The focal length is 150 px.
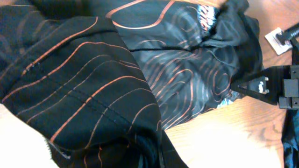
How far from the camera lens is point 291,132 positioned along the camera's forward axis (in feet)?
1.62

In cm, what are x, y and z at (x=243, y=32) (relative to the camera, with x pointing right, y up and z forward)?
(19.4, 10.8, 31.1)

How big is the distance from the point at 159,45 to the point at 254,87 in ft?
0.64

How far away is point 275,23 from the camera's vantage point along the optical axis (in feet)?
1.53

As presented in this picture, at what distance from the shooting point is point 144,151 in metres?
0.07

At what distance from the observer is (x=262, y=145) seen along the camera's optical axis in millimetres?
440

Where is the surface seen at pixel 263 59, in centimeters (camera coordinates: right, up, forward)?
(32.4, 6.9, 43.1)

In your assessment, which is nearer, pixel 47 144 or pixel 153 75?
pixel 47 144

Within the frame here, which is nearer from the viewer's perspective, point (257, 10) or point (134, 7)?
point (134, 7)

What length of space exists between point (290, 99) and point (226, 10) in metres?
0.20

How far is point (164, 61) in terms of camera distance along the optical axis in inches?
9.46

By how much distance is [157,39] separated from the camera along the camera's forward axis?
0.806 ft

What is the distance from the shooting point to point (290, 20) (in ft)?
1.70

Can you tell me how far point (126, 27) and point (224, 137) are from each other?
0.32 metres

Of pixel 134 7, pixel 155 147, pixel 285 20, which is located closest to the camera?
pixel 155 147

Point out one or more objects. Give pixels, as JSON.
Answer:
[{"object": "jersey", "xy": [89, 88]}]

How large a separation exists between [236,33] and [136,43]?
205 millimetres

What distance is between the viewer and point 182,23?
0.27 meters
